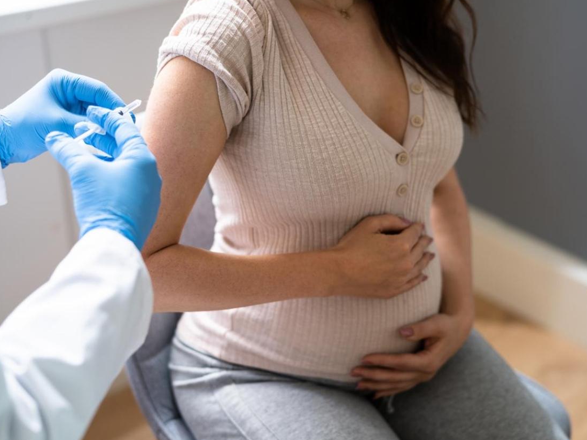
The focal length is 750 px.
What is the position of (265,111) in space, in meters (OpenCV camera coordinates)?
(-0.04, -0.15, 1.04)

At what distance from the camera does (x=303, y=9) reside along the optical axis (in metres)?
1.15

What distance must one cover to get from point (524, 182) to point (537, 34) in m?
0.42

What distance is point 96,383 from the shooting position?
672 millimetres

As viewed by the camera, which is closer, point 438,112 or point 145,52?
point 438,112

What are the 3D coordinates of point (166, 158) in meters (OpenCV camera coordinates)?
(-0.16, -0.08, 0.96)

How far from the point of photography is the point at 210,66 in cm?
96

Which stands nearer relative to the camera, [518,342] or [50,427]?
[50,427]

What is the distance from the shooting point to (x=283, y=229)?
3.72 feet

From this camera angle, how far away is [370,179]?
1.09m

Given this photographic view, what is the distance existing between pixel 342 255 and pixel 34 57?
733 mm

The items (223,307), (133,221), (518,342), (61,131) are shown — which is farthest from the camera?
(518,342)

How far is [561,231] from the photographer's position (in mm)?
2099

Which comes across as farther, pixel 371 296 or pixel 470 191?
pixel 470 191

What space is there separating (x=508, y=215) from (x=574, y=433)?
67 cm

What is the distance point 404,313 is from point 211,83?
489mm

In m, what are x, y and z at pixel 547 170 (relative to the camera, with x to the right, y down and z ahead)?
(0.70, -0.14, 2.06)

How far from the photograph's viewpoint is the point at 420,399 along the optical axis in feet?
4.00

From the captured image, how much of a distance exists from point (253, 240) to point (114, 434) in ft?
2.96

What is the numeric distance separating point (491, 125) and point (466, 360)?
41.4 inches

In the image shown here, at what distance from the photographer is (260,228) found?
1.14 meters

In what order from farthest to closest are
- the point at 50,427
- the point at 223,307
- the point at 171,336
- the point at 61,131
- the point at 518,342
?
1. the point at 518,342
2. the point at 171,336
3. the point at 223,307
4. the point at 61,131
5. the point at 50,427

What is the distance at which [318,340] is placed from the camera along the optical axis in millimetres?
1149
